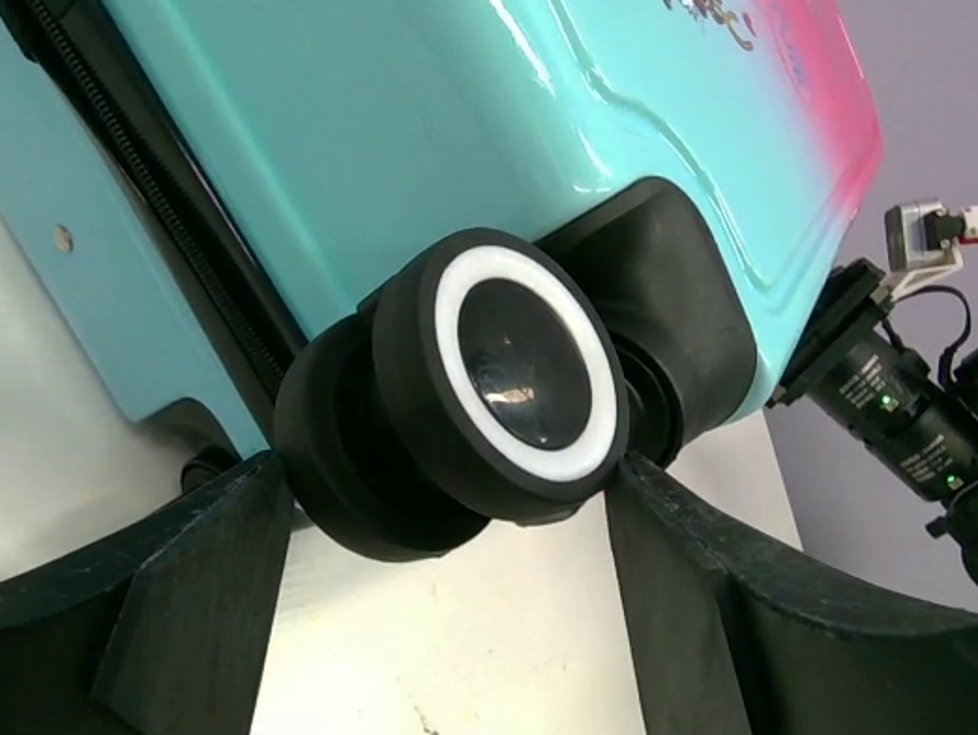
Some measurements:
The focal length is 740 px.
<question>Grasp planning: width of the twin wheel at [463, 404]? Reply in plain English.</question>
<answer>Width-wise, the twin wheel at [463, 404] comes in at 0.067m.</answer>
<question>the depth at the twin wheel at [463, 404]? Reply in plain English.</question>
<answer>Seen from the camera, the twin wheel at [463, 404] lies at a depth of 0.118m.</answer>
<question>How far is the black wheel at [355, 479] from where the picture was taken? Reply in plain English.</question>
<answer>In this image, the depth of the black wheel at [355, 479] is roughly 0.131m.</answer>
